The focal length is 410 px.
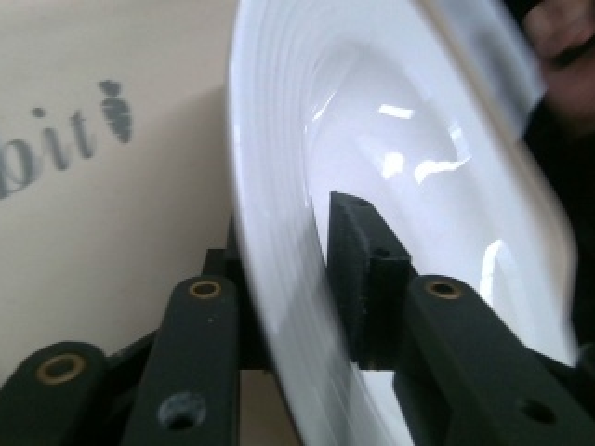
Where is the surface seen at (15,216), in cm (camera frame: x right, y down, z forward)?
(-6.7, -0.2, 8.9)

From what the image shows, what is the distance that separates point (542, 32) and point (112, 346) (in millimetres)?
386

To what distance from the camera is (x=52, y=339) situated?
0.287ft

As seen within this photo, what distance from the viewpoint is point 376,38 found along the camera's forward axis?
15.6 cm

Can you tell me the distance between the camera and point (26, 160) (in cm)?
9.4

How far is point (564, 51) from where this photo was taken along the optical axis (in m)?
0.334

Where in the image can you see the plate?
(424, 157)

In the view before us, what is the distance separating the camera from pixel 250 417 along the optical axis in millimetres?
106

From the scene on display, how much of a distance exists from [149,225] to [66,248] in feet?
0.077

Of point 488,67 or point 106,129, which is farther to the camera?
point 488,67

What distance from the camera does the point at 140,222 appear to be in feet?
0.362

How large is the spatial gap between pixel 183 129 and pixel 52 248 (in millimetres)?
56

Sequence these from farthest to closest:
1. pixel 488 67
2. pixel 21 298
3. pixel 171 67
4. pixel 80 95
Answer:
pixel 488 67
pixel 171 67
pixel 80 95
pixel 21 298

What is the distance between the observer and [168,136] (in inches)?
4.92

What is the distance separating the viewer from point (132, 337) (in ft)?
0.328

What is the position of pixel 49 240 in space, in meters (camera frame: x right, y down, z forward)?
(-0.061, 0.004, 0.093)

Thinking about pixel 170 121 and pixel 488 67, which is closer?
pixel 170 121

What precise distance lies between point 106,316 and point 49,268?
18mm
